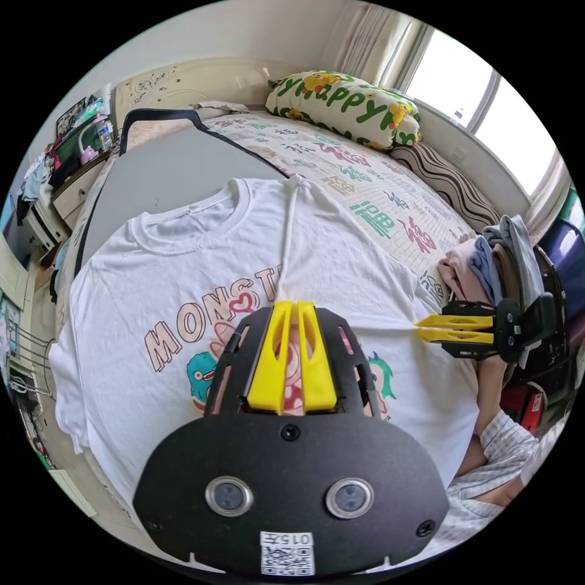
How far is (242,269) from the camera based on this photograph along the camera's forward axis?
0.676ft

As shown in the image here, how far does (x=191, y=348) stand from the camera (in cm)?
15.6

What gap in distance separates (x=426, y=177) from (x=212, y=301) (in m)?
1.329

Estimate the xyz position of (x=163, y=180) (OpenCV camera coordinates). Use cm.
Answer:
(-32.1, -28.7, 28.5)

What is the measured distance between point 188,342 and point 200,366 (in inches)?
1.13

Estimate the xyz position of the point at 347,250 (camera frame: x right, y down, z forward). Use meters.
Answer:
(0.085, -0.075, 0.257)

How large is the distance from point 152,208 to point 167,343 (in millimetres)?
275

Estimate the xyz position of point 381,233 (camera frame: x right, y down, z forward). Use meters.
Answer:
(0.185, -0.135, 0.317)

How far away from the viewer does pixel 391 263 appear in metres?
0.270

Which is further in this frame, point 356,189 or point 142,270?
point 356,189

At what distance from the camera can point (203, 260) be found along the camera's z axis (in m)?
0.202

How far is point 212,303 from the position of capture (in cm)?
18.1

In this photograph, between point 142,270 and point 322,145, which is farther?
point 322,145

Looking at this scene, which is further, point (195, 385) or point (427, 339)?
point (427, 339)

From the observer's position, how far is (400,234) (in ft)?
1.097

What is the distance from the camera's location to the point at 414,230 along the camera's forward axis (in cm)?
36.3

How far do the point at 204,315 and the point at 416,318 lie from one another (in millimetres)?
300

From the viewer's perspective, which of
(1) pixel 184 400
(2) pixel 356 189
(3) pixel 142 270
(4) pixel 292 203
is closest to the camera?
(1) pixel 184 400

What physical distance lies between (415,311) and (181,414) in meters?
0.342

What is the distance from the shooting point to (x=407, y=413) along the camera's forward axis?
163mm

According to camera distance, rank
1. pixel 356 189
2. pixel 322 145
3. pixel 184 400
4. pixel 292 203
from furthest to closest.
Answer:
pixel 322 145 > pixel 356 189 > pixel 292 203 > pixel 184 400

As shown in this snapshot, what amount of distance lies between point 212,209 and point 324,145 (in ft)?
2.148

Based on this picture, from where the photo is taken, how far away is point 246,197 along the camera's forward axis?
0.268 meters
